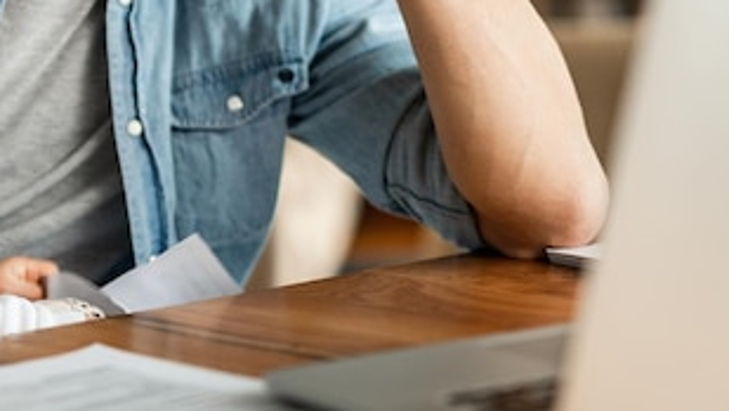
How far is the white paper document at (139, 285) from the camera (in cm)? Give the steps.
Edges: (46, 298), (223, 264)
Actual size ≈ 13.9 cm
Apparent size = sqrt((223 - 46)^2 + (298 - 264)^2) = 180 px
Focal length ≈ 1770 px
Distance = focal length * actual size / apparent size = 1770 * 13.9 / 180 = 136.7 cm
